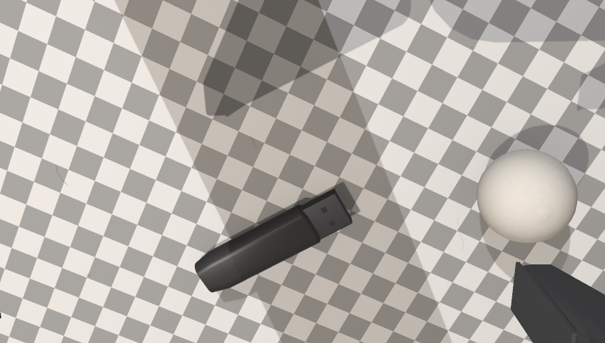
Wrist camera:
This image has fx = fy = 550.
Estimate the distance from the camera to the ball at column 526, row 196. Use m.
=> In camera coordinates, the ball at column 526, row 196 has a depth of 0.151m.
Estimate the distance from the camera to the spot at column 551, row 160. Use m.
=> Seen from the camera, the spot at column 551, row 160 lies at a depth of 0.156m.
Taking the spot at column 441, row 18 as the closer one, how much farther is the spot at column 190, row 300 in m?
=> The distance from the camera to the spot at column 190, row 300 exceeds that to the spot at column 441, row 18 by 0.032m.
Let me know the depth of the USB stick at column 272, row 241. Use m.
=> The USB stick at column 272, row 241 has a depth from the camera of 0.175m.
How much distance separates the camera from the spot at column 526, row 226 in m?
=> The z-distance from the camera to the spot at column 526, row 226 is 0.153m.
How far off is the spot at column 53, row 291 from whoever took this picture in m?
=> Looking through the camera, the spot at column 53, row 291 is about 0.191m away.
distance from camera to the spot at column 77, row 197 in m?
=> Measured from the camera, the spot at column 77, row 197 is 0.179m away.
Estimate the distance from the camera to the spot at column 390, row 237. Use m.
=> Along the camera's viewing axis, the spot at column 390, row 237 is 0.184m out.
